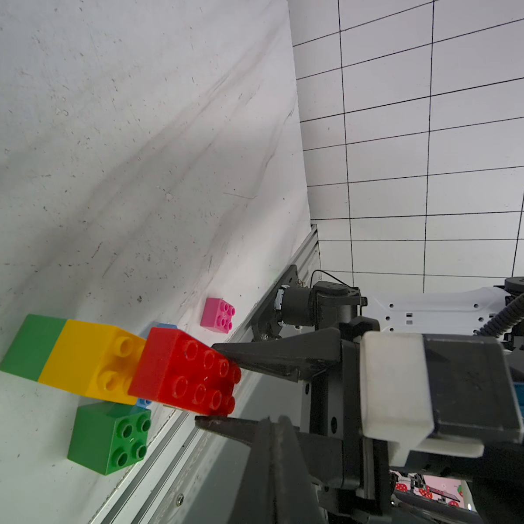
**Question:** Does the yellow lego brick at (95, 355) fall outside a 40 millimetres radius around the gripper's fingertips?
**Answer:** yes

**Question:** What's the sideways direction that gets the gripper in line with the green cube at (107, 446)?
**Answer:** left

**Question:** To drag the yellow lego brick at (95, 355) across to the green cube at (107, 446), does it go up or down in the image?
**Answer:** down

